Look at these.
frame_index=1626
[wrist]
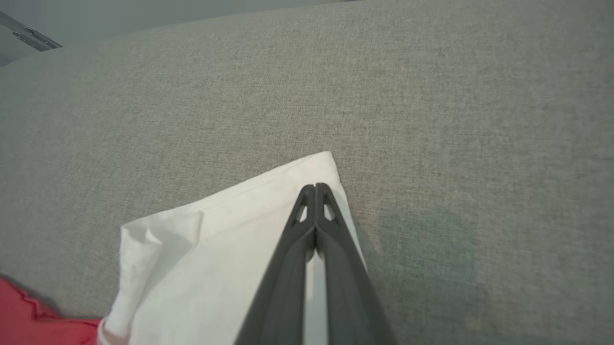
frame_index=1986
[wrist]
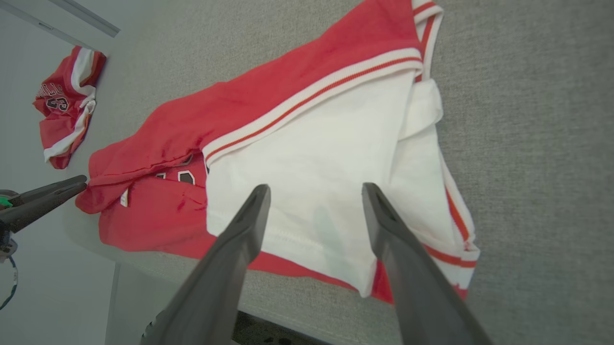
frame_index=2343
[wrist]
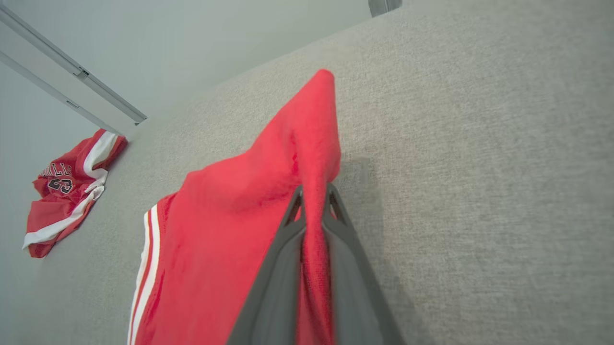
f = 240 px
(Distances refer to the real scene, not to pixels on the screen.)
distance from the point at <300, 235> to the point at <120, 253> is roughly 306 mm
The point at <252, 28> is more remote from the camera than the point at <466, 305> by 528 mm.
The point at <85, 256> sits 319 mm from the camera.
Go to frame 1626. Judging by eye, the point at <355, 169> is 123 mm from the camera.
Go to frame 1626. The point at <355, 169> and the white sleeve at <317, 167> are 20 mm apart.
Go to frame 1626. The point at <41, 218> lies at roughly 181 mm from the camera.
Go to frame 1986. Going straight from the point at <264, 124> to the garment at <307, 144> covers 39 mm.
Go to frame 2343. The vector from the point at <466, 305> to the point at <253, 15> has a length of 721 mm.
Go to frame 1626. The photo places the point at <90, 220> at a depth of 163 mm.
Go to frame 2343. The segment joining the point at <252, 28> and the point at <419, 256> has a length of 704 mm.
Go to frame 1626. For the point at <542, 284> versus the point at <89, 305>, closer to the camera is the point at <542, 284>.
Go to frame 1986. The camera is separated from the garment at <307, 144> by 145 mm.
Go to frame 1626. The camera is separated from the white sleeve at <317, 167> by 126 mm.
